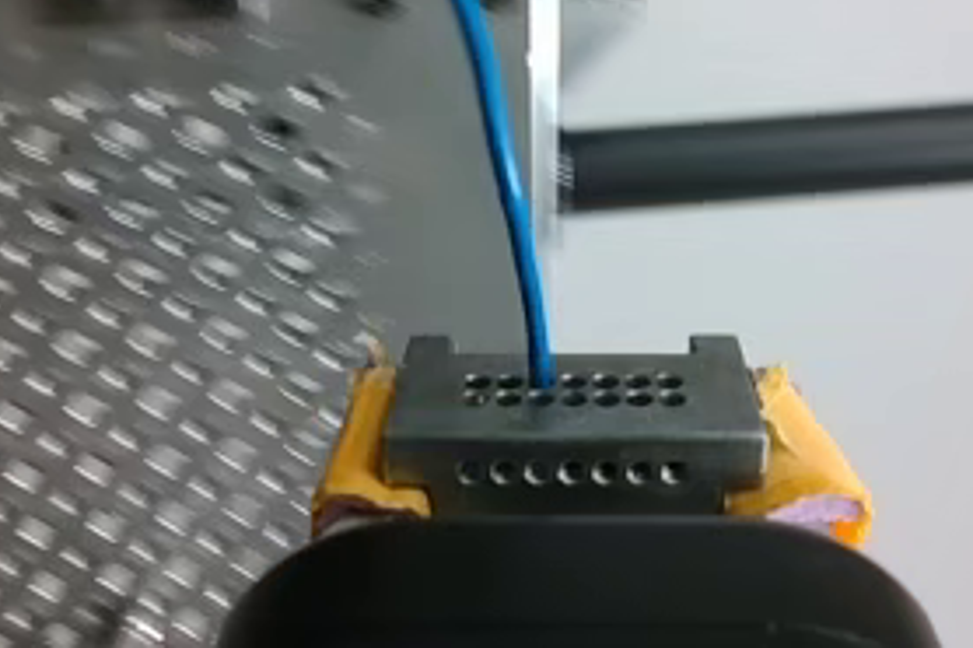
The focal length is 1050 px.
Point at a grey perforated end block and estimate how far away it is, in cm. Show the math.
Position in the image: (638, 439)
Opposite edges: (390, 425), (761, 425)
Span in the image = 761 - 390 = 371 px
Actual span ≈ 3.9 cm
Distance = focal length × actual span / span in the image = 1050 × 3.9 / 371 = 11.0 cm
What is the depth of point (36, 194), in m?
0.28
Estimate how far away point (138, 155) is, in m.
0.28
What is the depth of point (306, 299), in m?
0.30
